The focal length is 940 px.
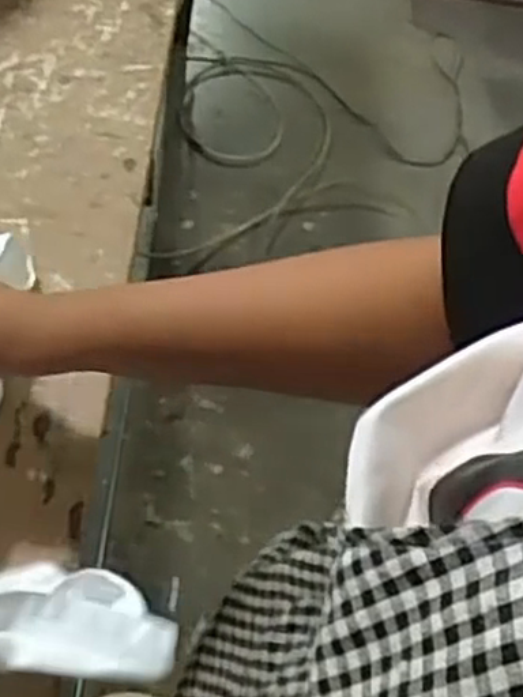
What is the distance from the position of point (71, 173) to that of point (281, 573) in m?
0.320

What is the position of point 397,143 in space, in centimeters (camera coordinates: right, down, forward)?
(27.9, -42.4, 189.9)

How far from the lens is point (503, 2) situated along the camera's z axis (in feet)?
7.092

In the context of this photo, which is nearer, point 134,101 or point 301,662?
point 301,662

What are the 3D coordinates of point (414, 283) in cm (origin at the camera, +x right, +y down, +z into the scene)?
(7.2, -3.1, 43.9)

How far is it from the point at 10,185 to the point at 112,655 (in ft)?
1.094

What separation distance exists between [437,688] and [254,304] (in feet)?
0.764

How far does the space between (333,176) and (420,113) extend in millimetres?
296

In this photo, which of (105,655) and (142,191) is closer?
(105,655)

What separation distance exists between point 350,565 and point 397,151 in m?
1.664

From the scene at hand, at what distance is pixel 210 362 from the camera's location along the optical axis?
1.528 feet

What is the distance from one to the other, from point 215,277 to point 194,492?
3.257 ft

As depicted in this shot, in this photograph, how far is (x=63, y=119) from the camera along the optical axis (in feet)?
2.272

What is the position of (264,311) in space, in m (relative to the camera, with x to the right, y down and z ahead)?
(0.002, -0.019, 0.459)

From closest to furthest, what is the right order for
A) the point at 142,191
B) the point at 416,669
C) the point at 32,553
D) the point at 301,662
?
the point at 416,669 → the point at 301,662 → the point at 32,553 → the point at 142,191

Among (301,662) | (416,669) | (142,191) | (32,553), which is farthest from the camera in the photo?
(142,191)

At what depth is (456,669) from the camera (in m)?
0.257

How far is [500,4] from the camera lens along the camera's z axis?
2165 millimetres

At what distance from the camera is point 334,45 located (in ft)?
6.727

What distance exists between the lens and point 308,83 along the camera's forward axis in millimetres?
1974

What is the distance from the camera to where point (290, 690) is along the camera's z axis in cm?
45.0

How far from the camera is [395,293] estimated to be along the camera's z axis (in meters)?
0.442
